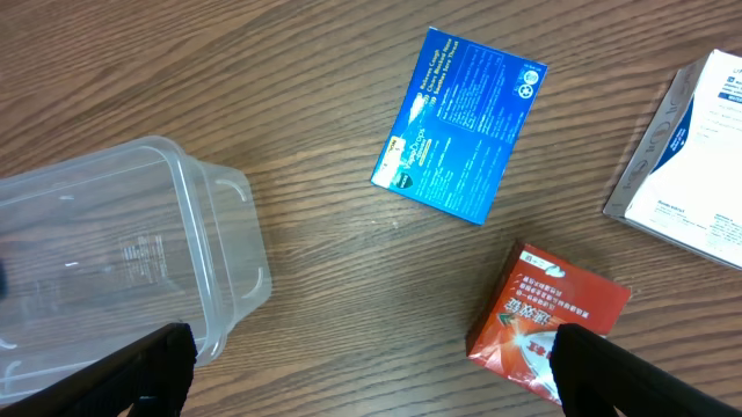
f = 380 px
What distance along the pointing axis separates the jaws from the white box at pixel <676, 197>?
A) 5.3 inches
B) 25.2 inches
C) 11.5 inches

A)

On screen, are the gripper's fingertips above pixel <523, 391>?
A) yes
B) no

A)

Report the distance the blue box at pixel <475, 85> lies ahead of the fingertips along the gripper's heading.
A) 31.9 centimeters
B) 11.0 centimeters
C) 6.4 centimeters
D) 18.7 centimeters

D)

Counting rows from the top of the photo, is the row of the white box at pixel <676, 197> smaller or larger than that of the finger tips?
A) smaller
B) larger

A)

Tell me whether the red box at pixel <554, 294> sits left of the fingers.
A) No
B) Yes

A)

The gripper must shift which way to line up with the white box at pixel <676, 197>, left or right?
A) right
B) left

A)

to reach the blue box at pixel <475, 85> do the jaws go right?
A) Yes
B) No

A)

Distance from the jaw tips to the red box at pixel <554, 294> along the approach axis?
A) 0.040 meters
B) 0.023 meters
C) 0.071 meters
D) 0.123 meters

D)

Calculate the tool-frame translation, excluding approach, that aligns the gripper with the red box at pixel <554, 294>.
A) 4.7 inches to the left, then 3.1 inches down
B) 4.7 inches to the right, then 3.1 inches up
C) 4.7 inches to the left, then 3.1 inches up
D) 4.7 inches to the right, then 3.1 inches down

D)

